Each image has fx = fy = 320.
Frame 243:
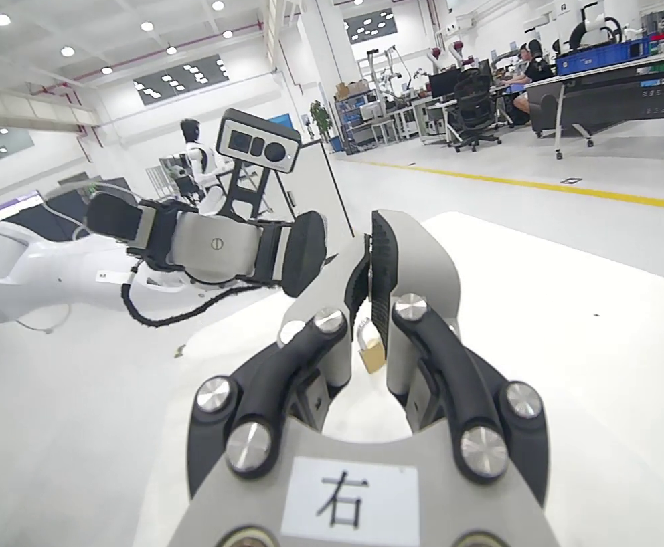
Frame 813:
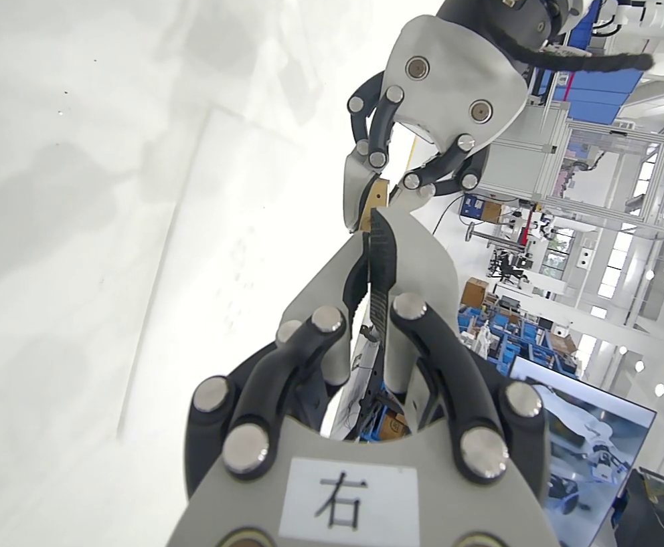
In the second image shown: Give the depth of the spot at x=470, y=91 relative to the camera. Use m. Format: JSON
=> {"answer_m": 0.16}
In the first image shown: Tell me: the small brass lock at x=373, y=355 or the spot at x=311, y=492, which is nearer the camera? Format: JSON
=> {"answer": "spot at x=311, y=492"}
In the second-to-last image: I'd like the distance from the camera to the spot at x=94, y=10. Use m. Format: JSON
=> {"answer_m": 3.93}
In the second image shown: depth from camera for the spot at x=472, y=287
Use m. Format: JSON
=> {"answer_m": 6.08}
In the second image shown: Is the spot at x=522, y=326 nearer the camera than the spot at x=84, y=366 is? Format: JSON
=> {"answer": false}
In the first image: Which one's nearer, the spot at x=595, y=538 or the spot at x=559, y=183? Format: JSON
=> {"answer": "spot at x=595, y=538"}
